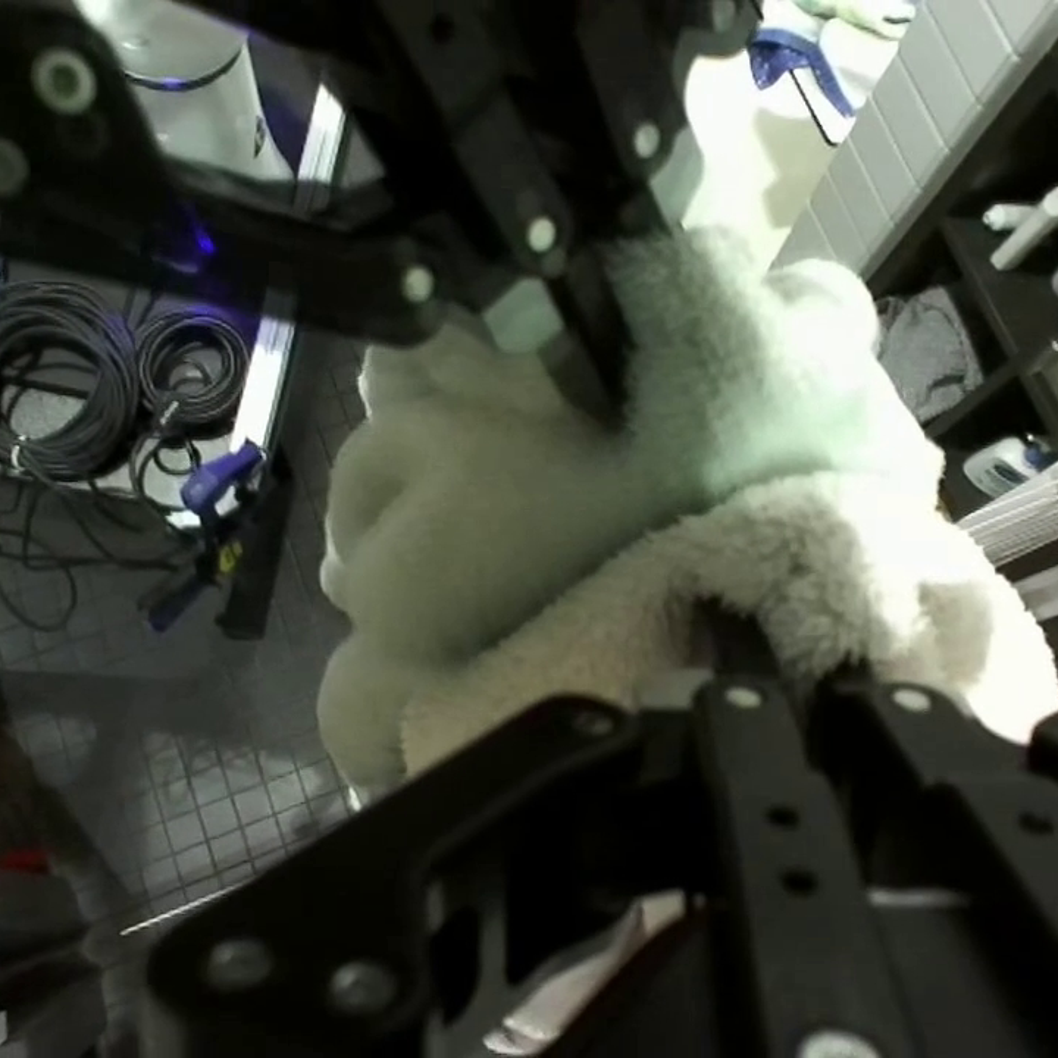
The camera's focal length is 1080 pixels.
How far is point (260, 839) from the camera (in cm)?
160.3
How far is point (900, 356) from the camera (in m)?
1.428
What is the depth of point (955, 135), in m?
1.173
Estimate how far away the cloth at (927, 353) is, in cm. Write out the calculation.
Physical size ≈ 16.1 cm
Opposite edges: (905, 298), (949, 409)
Size in pixels = √((949 − 905)² + (409 − 298)²) = 119 px
Depth = focal length × physical size / size in pixels = 1080 × 16.1 / 119 = 146.1 cm
